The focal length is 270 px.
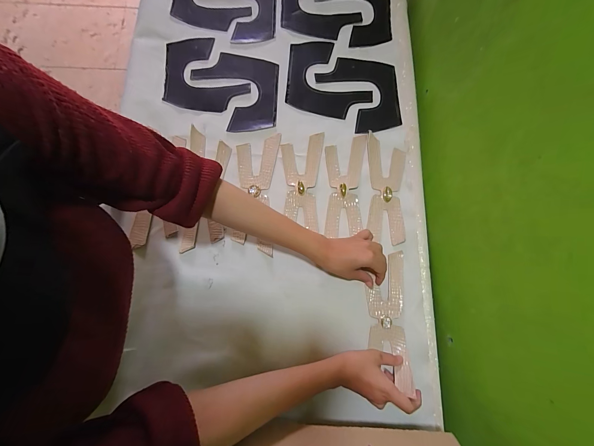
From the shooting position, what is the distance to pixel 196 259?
0.480m

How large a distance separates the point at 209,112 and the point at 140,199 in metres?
0.312

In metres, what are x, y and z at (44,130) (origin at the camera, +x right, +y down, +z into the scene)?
(-0.183, -0.067, 0.193)

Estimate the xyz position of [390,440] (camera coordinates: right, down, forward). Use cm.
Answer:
(12.5, 28.9, 35.4)

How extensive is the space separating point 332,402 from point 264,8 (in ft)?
2.699

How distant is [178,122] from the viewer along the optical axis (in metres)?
0.538

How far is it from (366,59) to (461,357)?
2.062 ft

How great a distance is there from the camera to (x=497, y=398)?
38.6cm

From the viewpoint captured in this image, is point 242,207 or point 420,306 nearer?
point 242,207

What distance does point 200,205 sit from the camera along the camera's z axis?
0.348 m

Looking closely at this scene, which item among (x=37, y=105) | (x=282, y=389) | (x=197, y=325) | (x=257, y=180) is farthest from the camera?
(x=257, y=180)

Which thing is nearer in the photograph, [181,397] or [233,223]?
[181,397]

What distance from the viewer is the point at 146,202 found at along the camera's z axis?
319mm

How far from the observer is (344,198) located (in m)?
0.516

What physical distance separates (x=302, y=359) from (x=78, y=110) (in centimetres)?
42.6

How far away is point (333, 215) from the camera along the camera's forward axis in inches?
20.05

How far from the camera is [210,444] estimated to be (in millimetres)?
290

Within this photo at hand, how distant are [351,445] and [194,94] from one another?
0.661 meters

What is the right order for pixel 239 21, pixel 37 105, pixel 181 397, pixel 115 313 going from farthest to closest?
pixel 239 21
pixel 181 397
pixel 115 313
pixel 37 105

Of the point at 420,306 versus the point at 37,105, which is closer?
the point at 37,105

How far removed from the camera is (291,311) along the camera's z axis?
18.12 inches

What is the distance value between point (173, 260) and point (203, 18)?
54.6 centimetres

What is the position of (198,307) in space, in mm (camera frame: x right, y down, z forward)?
(-170, 146, 460)
